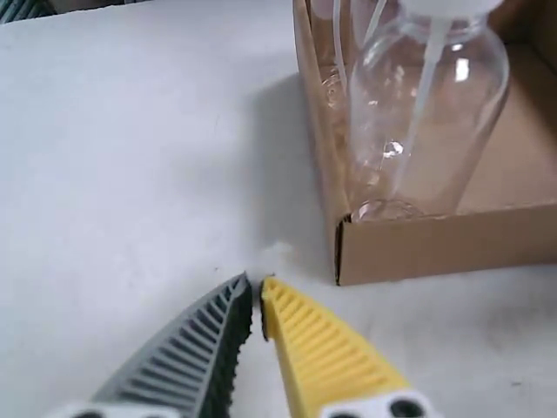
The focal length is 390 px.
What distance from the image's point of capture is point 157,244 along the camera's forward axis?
0.193 meters

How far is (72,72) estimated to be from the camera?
287mm

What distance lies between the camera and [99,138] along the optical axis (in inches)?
9.54

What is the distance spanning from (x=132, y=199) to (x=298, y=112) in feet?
0.368

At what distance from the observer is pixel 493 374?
0.488 feet

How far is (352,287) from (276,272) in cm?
3.6

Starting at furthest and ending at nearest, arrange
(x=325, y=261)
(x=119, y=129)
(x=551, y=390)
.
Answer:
1. (x=119, y=129)
2. (x=325, y=261)
3. (x=551, y=390)

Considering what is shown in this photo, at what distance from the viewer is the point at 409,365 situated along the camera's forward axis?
0.156m

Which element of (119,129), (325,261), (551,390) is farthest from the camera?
(119,129)

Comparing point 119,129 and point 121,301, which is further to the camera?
point 119,129

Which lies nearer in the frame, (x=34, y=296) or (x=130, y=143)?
(x=34, y=296)

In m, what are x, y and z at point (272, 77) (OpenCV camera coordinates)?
(-0.005, -0.090, 0.267)

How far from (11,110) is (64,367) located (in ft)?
0.633

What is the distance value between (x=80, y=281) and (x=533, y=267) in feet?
0.680

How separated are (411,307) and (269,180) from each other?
0.096 m

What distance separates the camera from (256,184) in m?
0.212

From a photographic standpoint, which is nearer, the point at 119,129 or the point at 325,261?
the point at 325,261

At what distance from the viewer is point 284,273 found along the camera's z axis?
0.183 metres

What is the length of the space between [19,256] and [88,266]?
3.9 cm

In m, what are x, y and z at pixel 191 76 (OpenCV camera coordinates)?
(-0.062, -0.093, 0.274)

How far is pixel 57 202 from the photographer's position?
8.46 inches

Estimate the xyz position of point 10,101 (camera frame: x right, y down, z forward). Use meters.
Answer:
(-0.186, -0.075, 0.272)

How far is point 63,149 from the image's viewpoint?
0.240m
